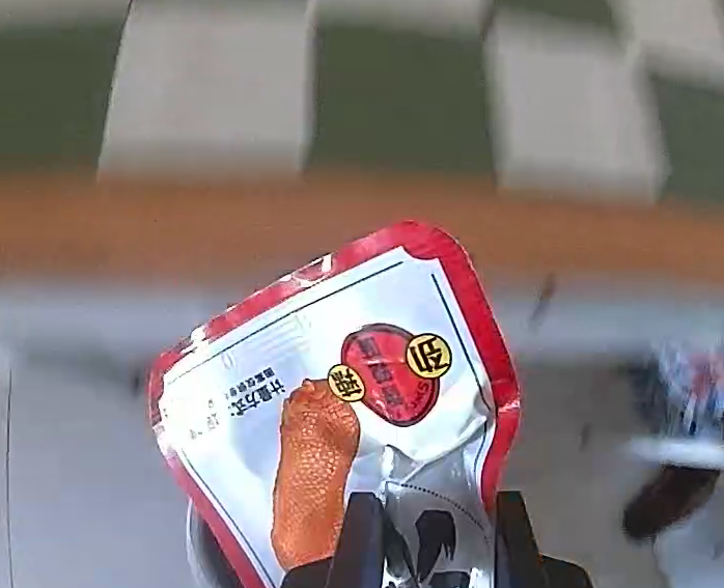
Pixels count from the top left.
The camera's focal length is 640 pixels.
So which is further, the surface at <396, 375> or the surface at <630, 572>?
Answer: The surface at <630, 572>.
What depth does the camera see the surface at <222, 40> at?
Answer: Approximately 23.4 cm.
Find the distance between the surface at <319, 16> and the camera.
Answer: Approximately 24.5 cm.
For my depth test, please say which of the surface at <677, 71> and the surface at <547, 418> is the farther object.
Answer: The surface at <547, 418>.
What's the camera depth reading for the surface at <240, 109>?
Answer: Approximately 22.8 cm.
